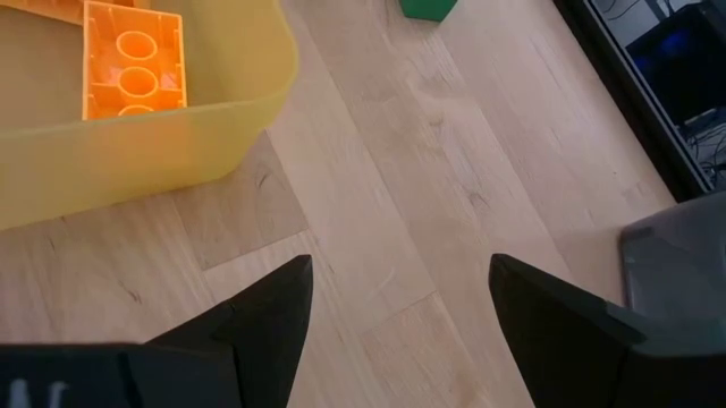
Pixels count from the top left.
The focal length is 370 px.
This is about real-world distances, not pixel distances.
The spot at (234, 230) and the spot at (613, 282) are 23 centimetres apart.
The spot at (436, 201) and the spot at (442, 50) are 11 centimetres apart.
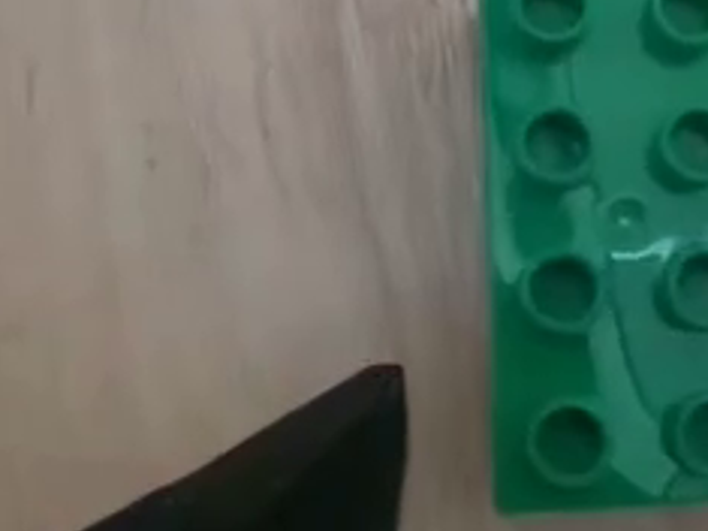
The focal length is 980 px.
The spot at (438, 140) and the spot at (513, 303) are 3 centimetres apart.
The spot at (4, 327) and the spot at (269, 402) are 3 centimetres apart.
